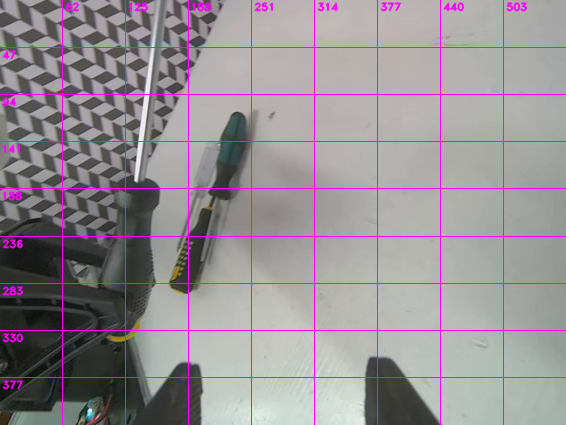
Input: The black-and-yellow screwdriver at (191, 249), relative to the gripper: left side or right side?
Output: left
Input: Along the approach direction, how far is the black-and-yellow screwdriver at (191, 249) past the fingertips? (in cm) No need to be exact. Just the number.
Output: 23
